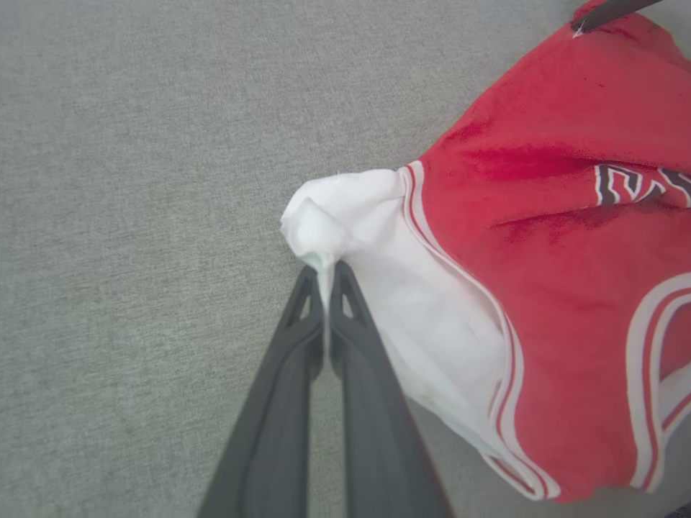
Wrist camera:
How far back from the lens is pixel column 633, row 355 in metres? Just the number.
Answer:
0.181
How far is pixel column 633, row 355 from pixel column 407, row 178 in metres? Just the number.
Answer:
0.148
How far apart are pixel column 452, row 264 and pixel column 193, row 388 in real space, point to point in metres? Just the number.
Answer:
0.137
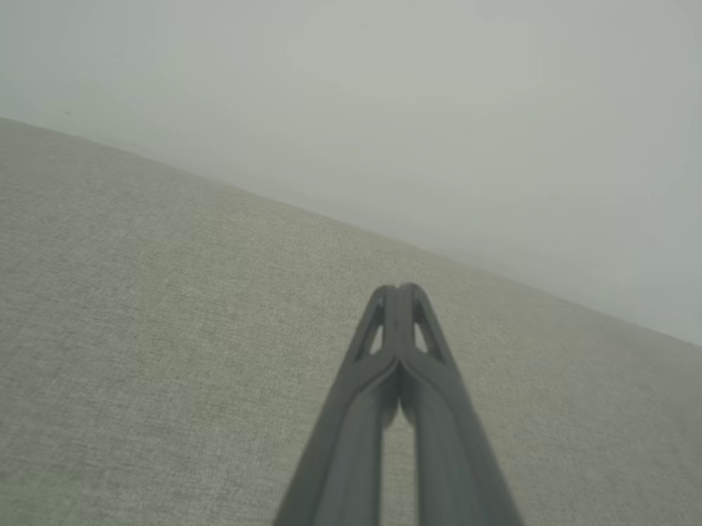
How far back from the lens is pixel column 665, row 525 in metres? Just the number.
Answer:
0.247
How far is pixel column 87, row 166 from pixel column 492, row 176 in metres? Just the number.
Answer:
0.498
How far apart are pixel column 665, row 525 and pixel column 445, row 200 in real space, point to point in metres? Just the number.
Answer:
0.492
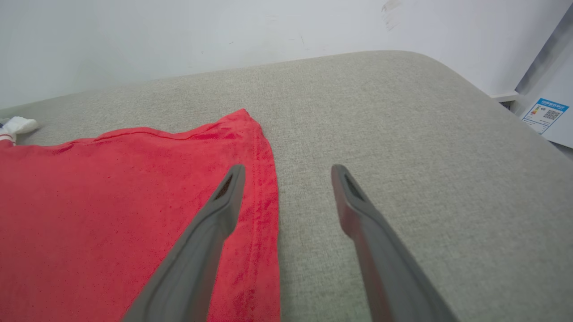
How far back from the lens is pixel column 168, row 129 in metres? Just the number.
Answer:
0.232
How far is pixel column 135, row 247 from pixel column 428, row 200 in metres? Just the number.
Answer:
0.206
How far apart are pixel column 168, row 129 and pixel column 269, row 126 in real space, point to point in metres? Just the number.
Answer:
0.108
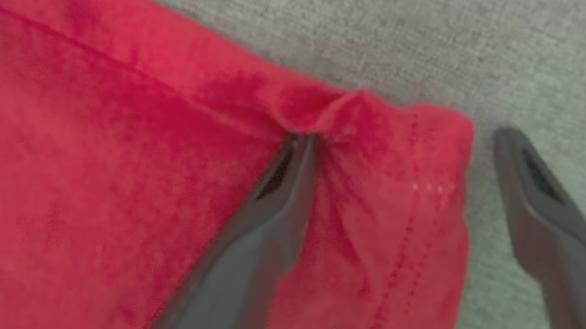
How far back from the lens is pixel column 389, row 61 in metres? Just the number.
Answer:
0.092
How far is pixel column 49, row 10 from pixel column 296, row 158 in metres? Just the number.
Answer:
0.052
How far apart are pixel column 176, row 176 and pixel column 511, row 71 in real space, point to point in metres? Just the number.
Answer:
0.074
